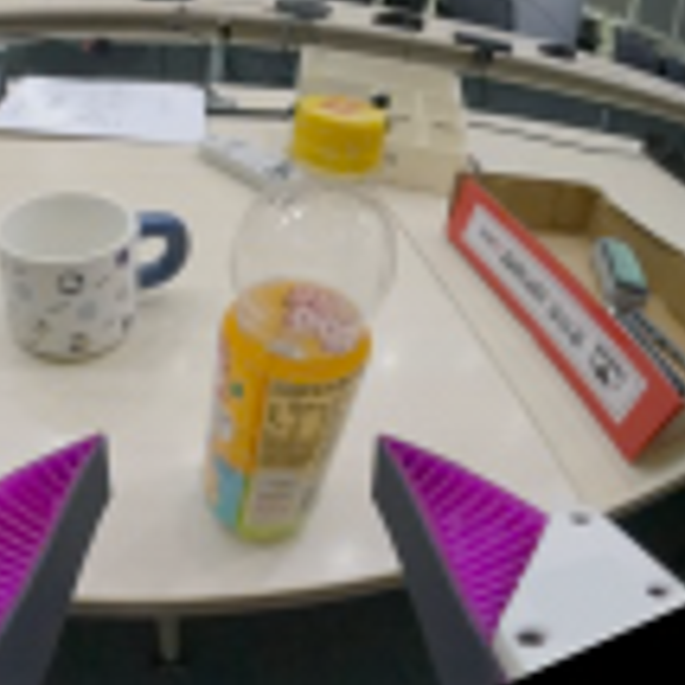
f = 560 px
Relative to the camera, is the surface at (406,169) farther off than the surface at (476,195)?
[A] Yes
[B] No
A
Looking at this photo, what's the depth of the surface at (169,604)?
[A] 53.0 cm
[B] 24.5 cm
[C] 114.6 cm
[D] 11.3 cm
B
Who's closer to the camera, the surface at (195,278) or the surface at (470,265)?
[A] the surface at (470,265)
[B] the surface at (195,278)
B
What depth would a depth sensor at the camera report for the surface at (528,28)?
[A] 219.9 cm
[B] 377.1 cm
B
